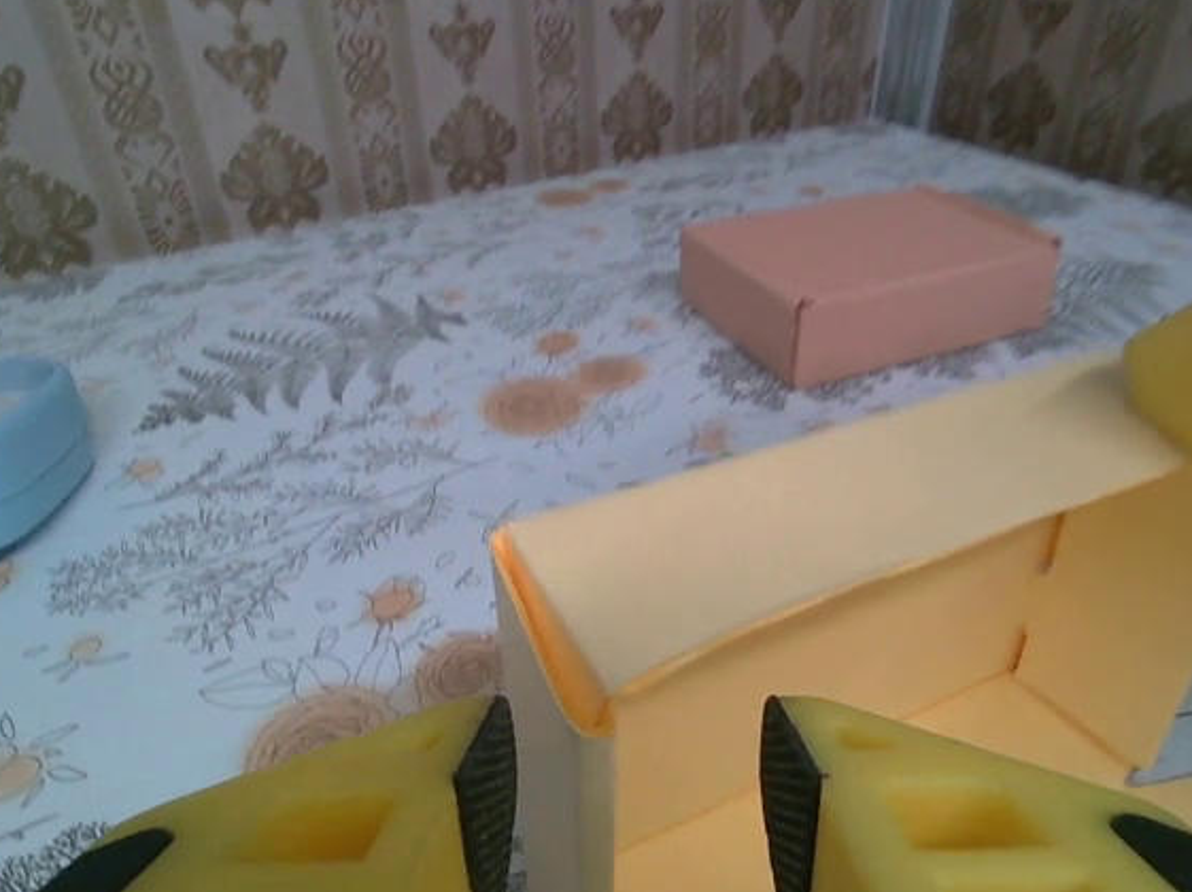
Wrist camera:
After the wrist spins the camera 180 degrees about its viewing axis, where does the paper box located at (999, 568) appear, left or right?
left

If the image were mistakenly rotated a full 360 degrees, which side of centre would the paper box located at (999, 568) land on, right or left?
right

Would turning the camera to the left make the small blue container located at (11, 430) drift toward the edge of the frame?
no

